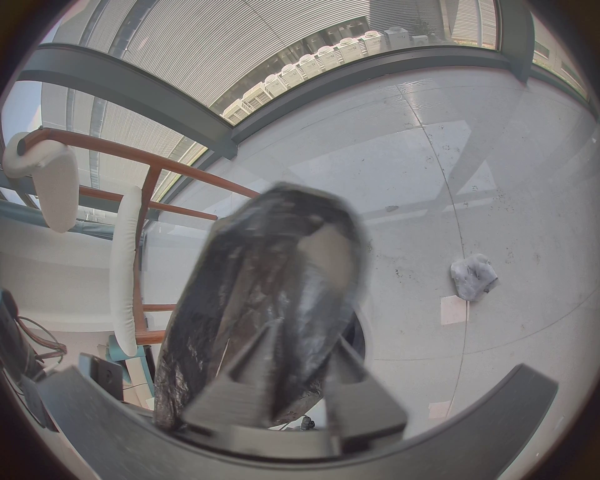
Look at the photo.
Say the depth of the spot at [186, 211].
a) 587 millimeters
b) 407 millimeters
a
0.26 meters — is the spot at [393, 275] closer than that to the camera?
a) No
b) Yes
a
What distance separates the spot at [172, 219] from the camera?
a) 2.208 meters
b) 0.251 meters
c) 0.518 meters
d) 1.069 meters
d
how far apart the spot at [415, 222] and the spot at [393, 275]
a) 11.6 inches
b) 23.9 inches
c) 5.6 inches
c
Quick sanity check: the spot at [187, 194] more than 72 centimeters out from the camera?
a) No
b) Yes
b
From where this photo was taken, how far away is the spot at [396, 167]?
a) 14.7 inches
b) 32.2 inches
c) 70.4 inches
a
